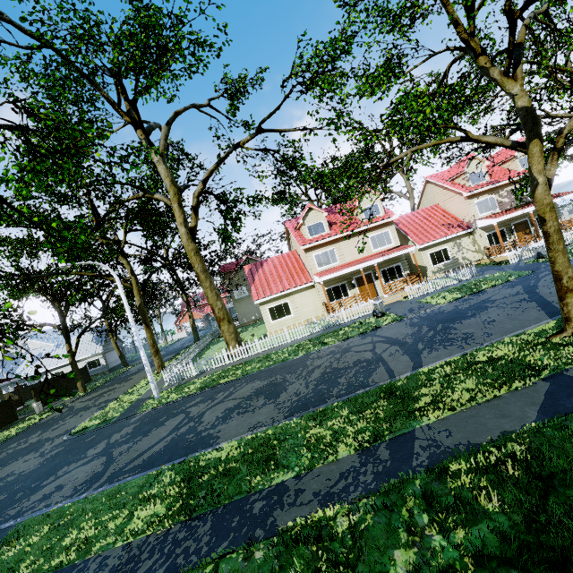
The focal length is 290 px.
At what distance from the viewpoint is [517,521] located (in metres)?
3.69

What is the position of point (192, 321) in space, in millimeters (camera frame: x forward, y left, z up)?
(41469, 13672, -5119)

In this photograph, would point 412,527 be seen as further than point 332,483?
No

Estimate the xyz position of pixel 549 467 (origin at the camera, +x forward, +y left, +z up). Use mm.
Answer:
(4328, -3970, -2739)

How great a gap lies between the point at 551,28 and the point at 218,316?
20853 mm

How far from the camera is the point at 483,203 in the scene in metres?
25.2

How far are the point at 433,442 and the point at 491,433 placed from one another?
104 centimetres

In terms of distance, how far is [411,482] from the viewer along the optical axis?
4953mm

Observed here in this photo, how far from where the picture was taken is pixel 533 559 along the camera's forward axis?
3244mm

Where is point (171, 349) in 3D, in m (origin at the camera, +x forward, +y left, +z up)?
(44.94, 18.05, -9.90)

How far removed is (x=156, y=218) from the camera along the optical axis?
2603 centimetres

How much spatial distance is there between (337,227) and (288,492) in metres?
21.0

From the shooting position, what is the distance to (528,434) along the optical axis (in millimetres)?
4891

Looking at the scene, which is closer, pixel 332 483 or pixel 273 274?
pixel 332 483

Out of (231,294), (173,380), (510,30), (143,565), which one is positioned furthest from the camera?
(231,294)

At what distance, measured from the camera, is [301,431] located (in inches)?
312

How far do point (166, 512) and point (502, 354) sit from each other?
9.60 metres

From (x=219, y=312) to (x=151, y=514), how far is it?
14.9 m

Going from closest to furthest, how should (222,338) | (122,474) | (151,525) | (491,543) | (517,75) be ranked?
(491,543) < (151,525) < (517,75) < (122,474) < (222,338)

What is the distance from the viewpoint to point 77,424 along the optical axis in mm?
17234

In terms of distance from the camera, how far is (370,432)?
675 centimetres

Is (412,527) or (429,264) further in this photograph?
(429,264)

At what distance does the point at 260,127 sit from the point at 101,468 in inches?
851
